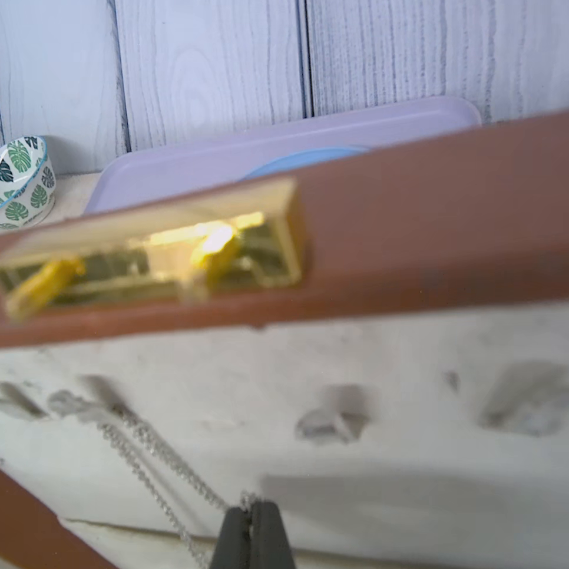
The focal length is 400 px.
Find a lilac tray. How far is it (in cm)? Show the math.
Pixel: (149, 174)
Opposite edges: (95, 187), (467, 102)
Apparent span = √((467 − 95)² + (187 − 102)²) = 382 px
Actual span ≈ 37.1 cm
Depth = focal length × actual span ÷ apparent span = 400 × 37.1 ÷ 382 = 38.8 cm
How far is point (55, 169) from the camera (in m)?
0.514
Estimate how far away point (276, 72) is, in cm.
35.6
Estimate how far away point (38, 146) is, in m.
0.468
